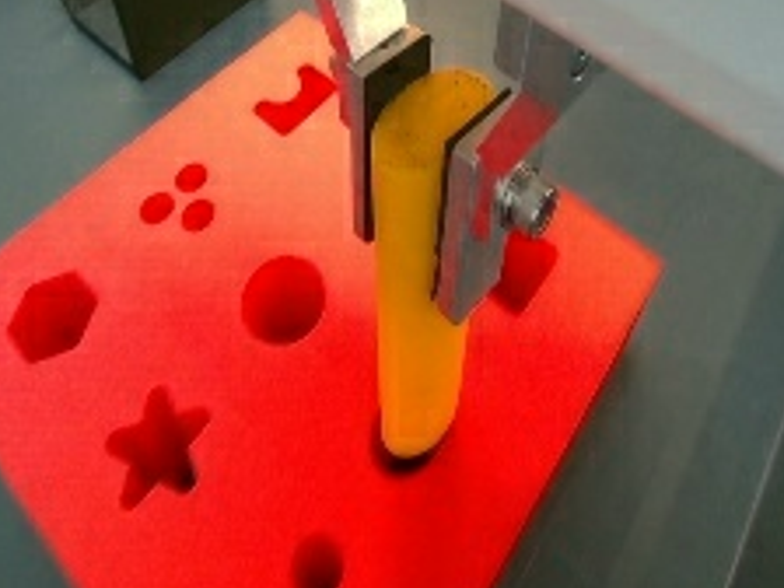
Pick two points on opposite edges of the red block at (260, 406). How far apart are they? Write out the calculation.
Physical span ≈ 23.1 cm
Opposite edges: (14, 240), (498, 567)
Apparent span = √((498 - 14)² + (567 - 240)²) = 584 px
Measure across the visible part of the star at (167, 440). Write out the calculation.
Physical span ≈ 3.1 cm
Opposite edges: (115, 454), (199, 432)
Apparent span = √((199 - 115)² + (454 - 432)²) = 87 px
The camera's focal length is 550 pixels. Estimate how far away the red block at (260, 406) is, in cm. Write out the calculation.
Distance = focal length · physical span / apparent span = 550 · 23.1 / 584 = 21.8 cm
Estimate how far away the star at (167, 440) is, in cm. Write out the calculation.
Distance = focal length · physical span / apparent span = 550 · 3.1 / 87 = 19.6 cm
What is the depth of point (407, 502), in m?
0.193
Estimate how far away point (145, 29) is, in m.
0.356
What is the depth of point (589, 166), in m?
0.339
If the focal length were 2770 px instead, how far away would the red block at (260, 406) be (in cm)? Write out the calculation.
Distance = focal length · physical span / apparent span = 2770 · 23.1 / 584 = 109.6 cm
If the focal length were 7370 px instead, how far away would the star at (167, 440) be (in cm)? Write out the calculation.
Distance = focal length · physical span / apparent span = 7370 · 3.1 / 87 = 262.6 cm
